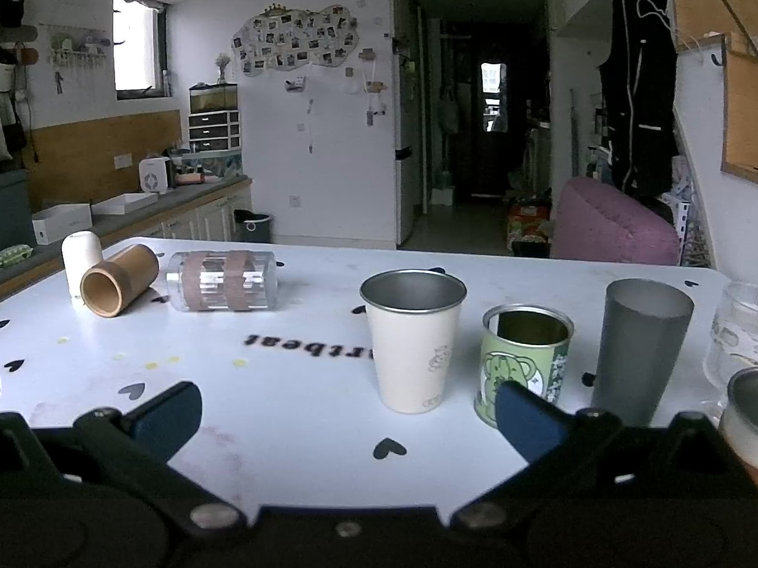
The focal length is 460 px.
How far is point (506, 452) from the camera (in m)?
0.30
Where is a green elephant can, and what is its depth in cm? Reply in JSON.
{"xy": [524, 358], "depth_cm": 30.4}
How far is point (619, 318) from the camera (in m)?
0.29
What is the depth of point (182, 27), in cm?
288.6
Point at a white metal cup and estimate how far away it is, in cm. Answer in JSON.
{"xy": [412, 341], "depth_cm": 32.4}
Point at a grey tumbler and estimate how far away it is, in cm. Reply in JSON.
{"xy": [640, 352], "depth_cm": 27.8}
